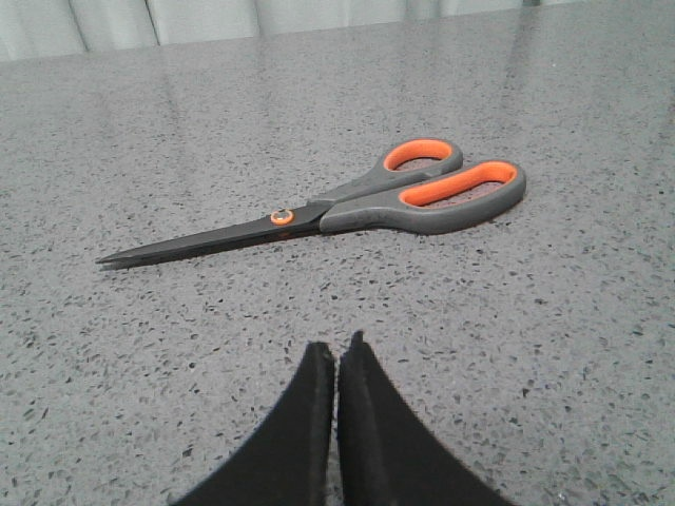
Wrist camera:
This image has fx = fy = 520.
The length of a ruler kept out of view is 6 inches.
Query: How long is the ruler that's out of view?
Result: 6 inches.
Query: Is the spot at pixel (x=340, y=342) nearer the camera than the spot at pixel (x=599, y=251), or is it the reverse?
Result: the spot at pixel (x=340, y=342)
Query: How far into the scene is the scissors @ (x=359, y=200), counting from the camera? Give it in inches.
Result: 9.4 inches
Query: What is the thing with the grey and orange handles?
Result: It is a pair of scissors with dark blades.
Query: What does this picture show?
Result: It shows a pair of scissors lying on a speckled grey surface, with the dark tips of a gripper in the foreground.
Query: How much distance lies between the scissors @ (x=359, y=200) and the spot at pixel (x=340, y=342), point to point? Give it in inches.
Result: 3.1 inches
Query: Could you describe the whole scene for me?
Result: A closed pair of scissors with grey and orange handles lies on a speckled grey surface. Two dark, tapered gripper fingers reach in from the bottom edge, and a pale ribbed background shows along the top.
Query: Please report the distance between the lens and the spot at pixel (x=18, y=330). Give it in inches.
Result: 7.7 inches
